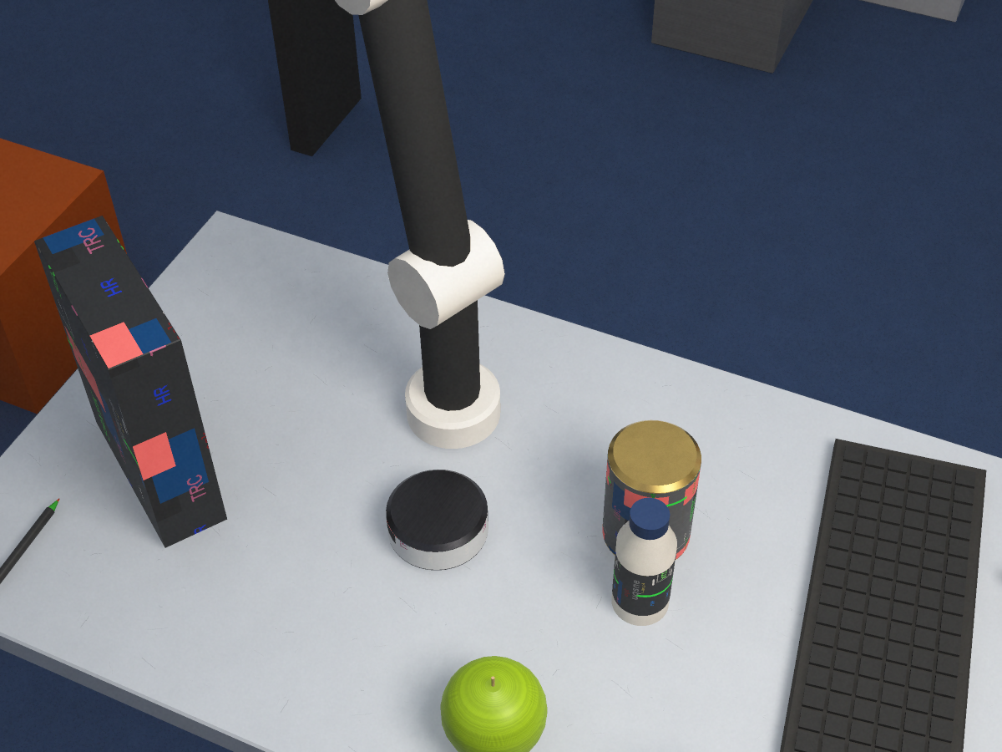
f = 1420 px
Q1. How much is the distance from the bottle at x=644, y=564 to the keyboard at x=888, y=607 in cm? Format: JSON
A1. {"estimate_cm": 21.1}

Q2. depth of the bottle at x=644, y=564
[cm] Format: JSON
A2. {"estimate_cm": 108.3}

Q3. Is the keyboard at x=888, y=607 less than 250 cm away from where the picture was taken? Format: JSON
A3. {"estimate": true}

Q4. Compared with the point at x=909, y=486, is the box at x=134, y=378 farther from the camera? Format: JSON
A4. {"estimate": false}

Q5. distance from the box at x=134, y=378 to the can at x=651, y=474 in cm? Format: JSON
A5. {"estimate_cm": 40.0}

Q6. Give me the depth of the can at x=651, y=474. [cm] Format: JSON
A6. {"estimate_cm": 111.0}

